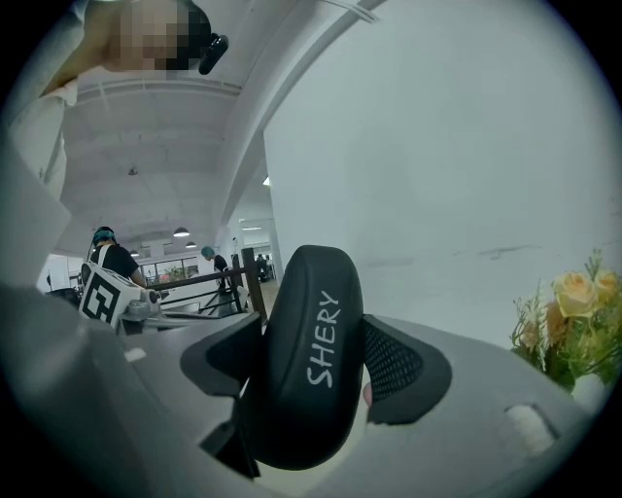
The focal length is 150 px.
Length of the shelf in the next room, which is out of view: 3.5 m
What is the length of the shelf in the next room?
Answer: The shelf in the next room is 3.5 m long.
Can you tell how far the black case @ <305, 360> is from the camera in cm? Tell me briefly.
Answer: 6 cm from the camera.
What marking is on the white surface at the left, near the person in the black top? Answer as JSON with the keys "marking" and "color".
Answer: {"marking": "blocky square-shaped symbol", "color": "black"}
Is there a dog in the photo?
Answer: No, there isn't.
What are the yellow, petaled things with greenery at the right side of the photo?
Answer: Yellow flowers
